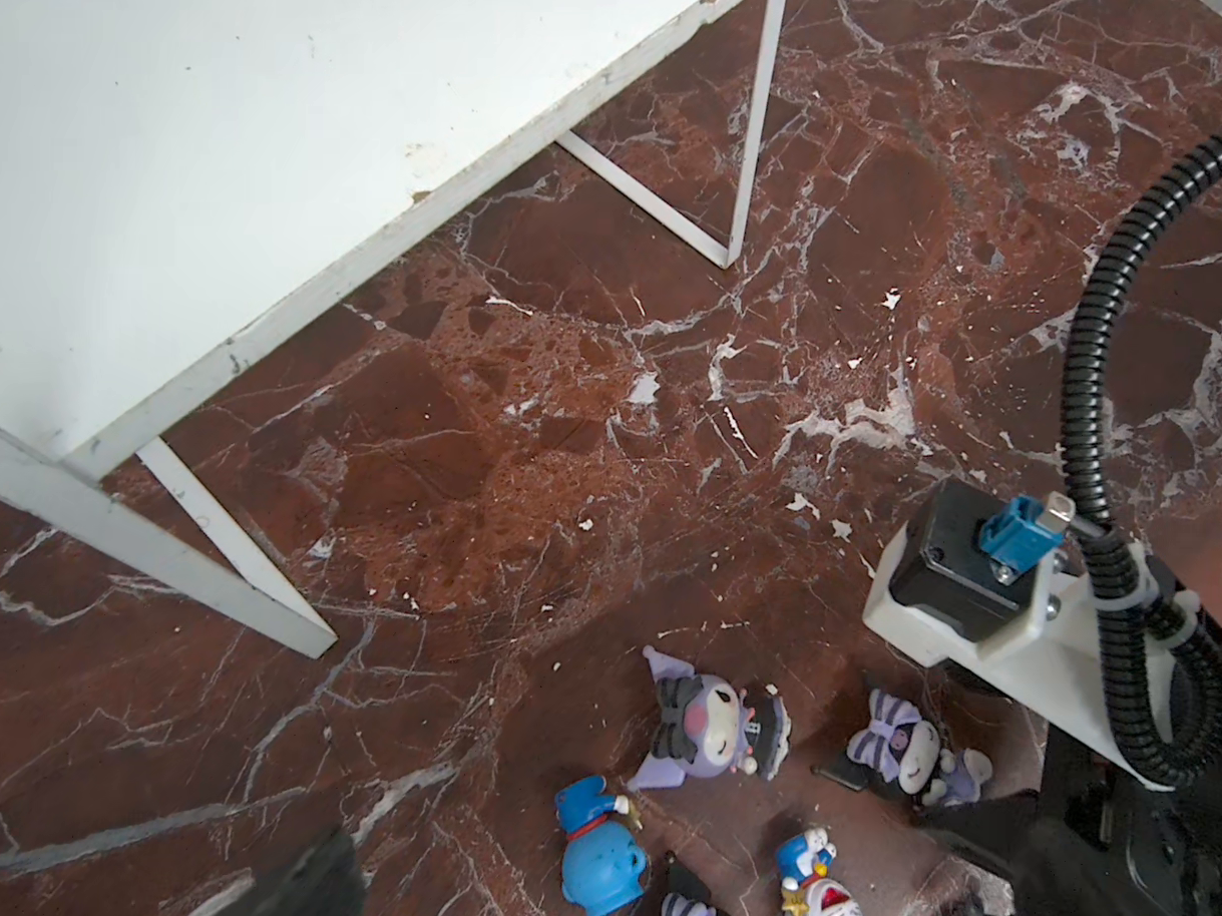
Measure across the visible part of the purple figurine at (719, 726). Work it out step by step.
Physical size ≈ 5.3 cm
Opposite edges: (661, 720), (790, 734)
Apparent size = √((790 − 661)² + (734 − 720)²) = 130 px
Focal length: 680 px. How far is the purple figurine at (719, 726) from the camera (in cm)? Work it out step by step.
Depth = focal length × physical size / apparent size = 680 × 5.3 / 130 = 27.7 cm
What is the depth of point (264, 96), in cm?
20.6
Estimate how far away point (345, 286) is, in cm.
19.1
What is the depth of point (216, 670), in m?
0.30
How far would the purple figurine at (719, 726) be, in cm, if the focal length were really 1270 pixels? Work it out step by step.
Depth = focal length × physical size / apparent size = 1270 × 5.3 / 130 = 51.8 cm
